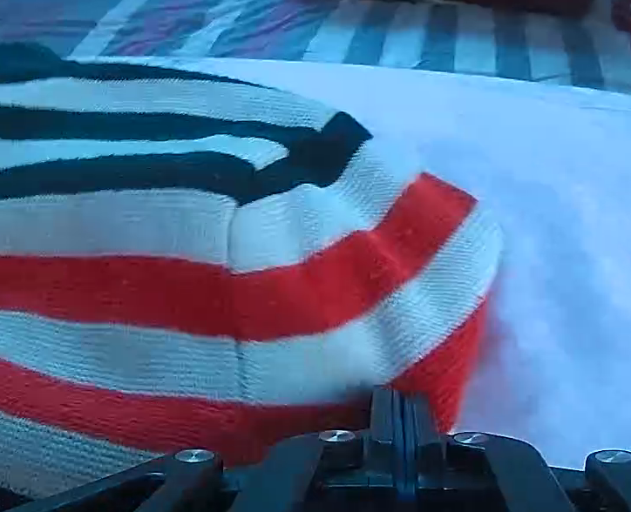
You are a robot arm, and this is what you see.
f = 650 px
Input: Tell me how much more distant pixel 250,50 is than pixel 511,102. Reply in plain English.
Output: My estimate is 24.2 inches.
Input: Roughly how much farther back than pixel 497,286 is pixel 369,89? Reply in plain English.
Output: 3.6 inches.
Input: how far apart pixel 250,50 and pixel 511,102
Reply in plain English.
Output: Somewhere around 26.8 inches.
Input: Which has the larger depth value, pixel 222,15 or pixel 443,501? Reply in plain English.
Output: That's pixel 222,15.
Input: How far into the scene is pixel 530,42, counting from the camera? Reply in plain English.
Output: Estimated at 34.3 inches.
